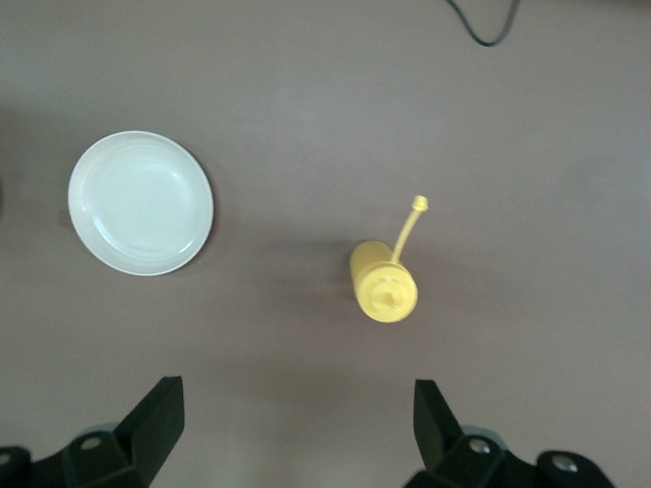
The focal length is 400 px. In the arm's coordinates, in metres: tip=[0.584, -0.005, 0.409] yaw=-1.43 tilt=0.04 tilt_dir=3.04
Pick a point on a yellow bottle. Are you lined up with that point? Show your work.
Yellow bottle: at (385, 287)
Spot straight below the gripper: (320, 243)
Offset right in the image ~ 0.070 m
Offset up in the image ~ -0.021 m
Image right, in the arm's axes = (cos(yaw), sin(yaw)) = (cos(-1.43), sin(-1.43)) = (0.140, -0.990)
Image up, in the arm's axes = (-sin(yaw), cos(yaw)) = (0.990, 0.140)
Move = offset right * image right + offset up * image up = 0.070 * (0.140, -0.990) + (-0.021) * (0.990, 0.140) = (-0.011, -0.072) m
New position = tip + move = (0.584, -0.005) + (-0.011, -0.072) = (0.573, -0.077) m
Distance to move = sqrt((-0.011)**2 + (-0.072)**2) = 0.073 m
Lined up (within 0.02 m)? 0.073 >= 0.02, so no
